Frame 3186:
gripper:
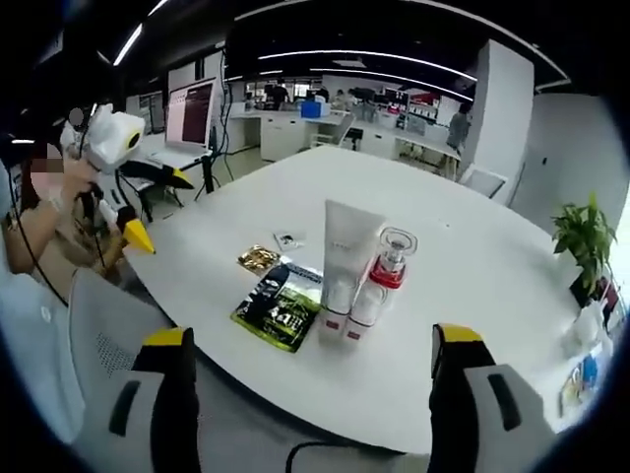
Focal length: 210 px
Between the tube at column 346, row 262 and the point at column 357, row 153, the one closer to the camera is the tube at column 346, row 262.
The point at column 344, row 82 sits 411.4 centimetres from the camera.
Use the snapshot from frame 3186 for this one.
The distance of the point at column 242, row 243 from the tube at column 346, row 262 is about 27.5 centimetres.
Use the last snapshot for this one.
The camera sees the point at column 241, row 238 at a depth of 43.5 centimetres.
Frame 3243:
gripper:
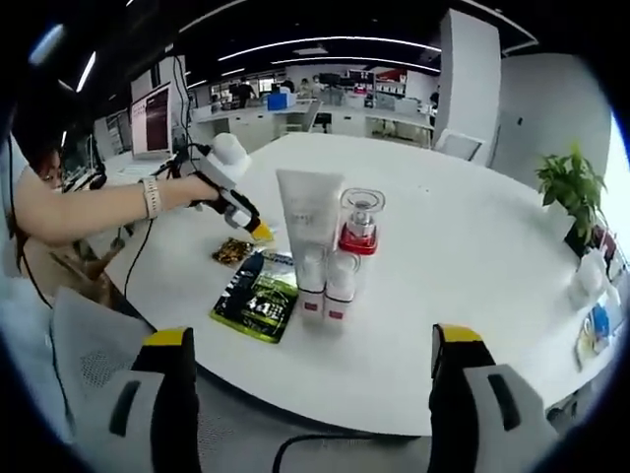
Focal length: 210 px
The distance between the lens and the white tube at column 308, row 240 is 20.5 centimetres.
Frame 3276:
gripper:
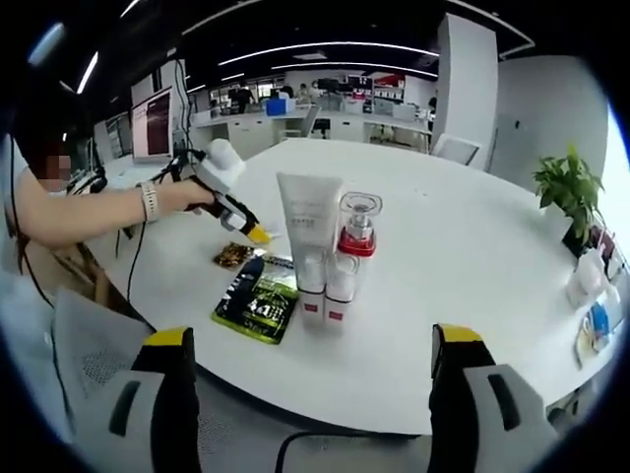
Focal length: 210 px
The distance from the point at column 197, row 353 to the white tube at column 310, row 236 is 22.0 centimetres.
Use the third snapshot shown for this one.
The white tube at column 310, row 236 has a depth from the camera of 20.7 centimetres.
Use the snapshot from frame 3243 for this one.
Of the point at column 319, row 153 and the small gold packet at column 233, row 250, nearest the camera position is the small gold packet at column 233, row 250.
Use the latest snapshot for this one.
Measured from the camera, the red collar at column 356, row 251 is 19.5 centimetres away.
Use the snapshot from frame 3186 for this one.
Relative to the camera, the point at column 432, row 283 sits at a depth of 35.9 centimetres.
